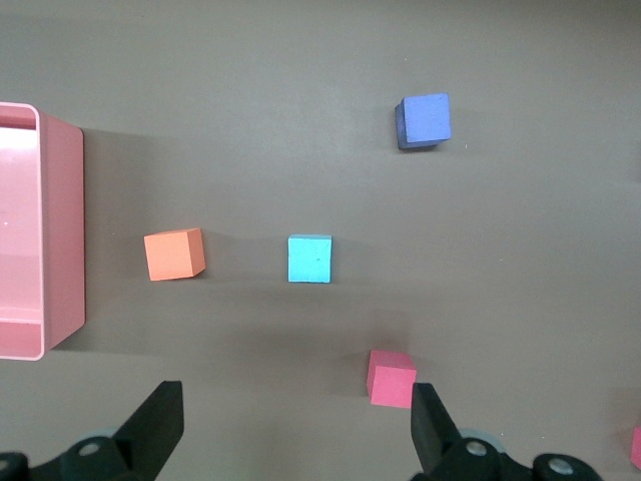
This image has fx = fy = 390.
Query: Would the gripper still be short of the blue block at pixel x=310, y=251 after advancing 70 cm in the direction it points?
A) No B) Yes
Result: A
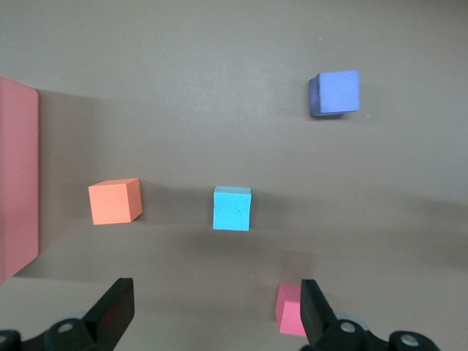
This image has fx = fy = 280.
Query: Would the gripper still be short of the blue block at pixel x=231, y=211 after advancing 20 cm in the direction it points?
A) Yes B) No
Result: A
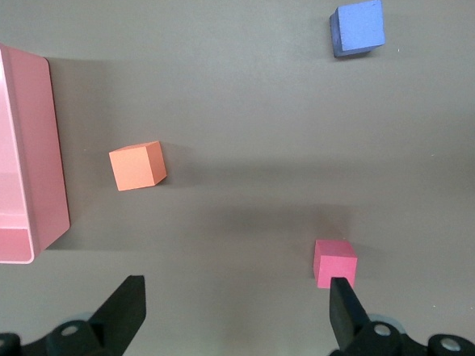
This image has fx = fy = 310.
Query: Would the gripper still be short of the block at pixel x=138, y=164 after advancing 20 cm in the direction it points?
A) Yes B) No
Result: A
